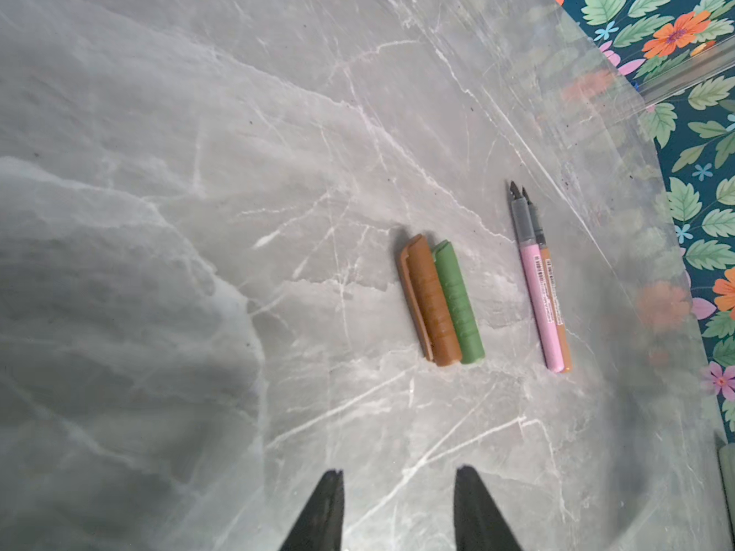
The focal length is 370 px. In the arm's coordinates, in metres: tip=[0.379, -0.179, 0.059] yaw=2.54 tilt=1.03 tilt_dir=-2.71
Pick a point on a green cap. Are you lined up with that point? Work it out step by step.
Green cap: pixel (458, 301)
Where the gripper would land if it went straight down: (309, 477)
Gap right in the image ≈ 0.066 m
Gap up in the image ≈ 0.068 m
Image right, in the arm's axes = (cos(yaw), sin(yaw)) = (cos(2.54), sin(2.54)) = (-0.824, 0.566)
Image up, in the arm's axes = (-sin(yaw), cos(yaw)) = (-0.566, -0.824)
Move = gap right × image right + gap up × image up = 0.066 × (-0.824, 0.566) + 0.068 × (-0.566, -0.824) = (-0.093, -0.019) m
Goal = tip + move = (0.379, -0.179) + (-0.093, -0.019) = (0.286, -0.198) m
Length of the move = √((-0.093)² + (-0.019)²) = 0.095 m
Lined up (within 0.02 m)? 0.095 ≥ 0.02, so no
